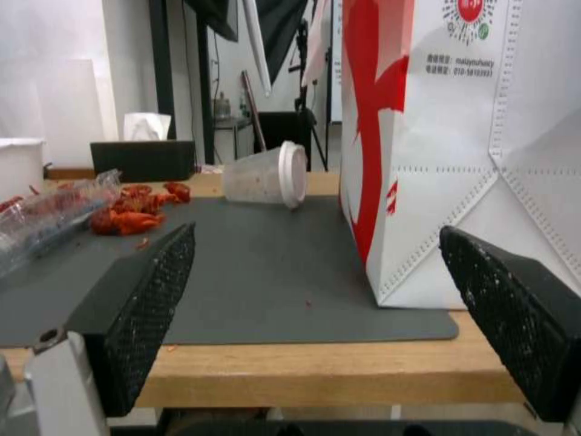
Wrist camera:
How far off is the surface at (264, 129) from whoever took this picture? 278.9 centimeters
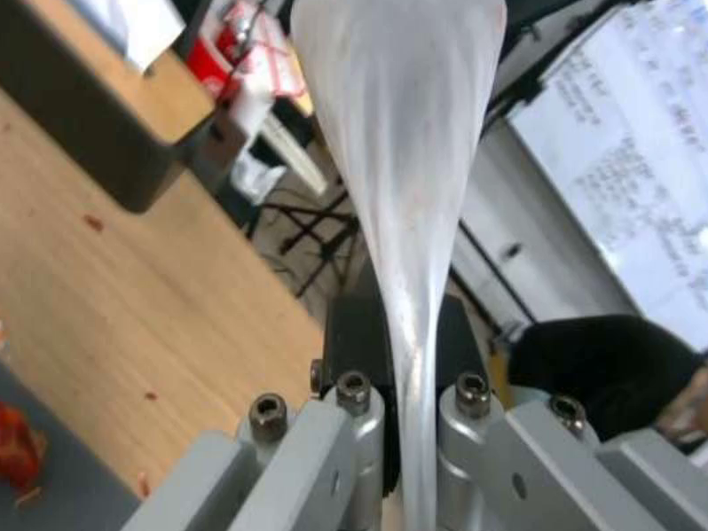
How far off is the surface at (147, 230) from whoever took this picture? 43.9 centimeters
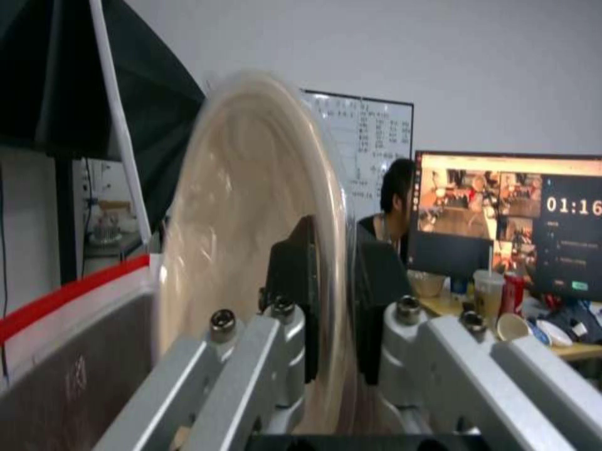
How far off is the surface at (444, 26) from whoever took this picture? 283.4 centimeters
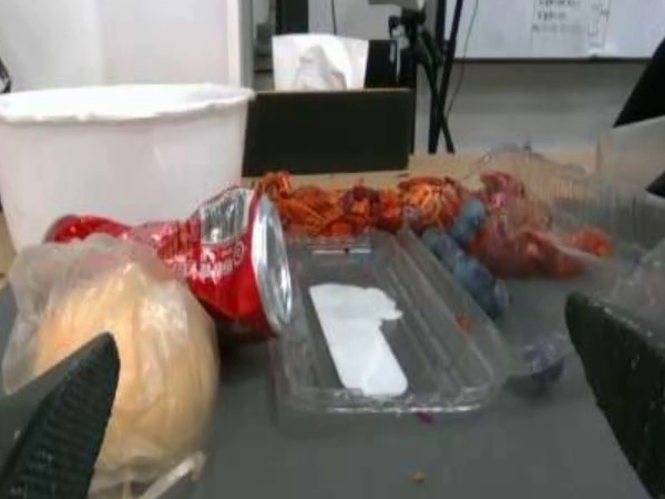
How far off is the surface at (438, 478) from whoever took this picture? 21.8 centimeters
